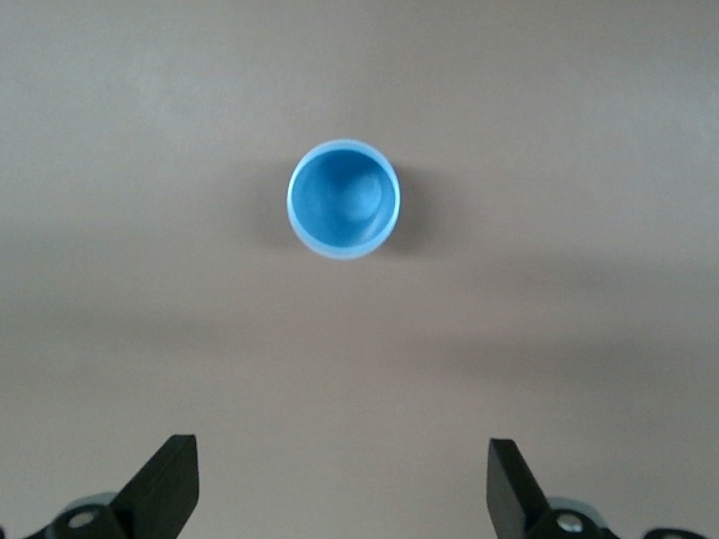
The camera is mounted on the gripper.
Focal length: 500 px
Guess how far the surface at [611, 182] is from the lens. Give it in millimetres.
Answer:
Somewhere near 432 millimetres.
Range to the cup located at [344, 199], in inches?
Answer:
Looks like 17.8 inches.
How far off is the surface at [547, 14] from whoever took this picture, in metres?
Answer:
I'd say 0.408 metres.
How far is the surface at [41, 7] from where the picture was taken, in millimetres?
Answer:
440 millimetres or so.
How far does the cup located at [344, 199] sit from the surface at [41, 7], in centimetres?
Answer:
About 30.9 centimetres.
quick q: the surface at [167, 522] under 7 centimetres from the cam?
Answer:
no
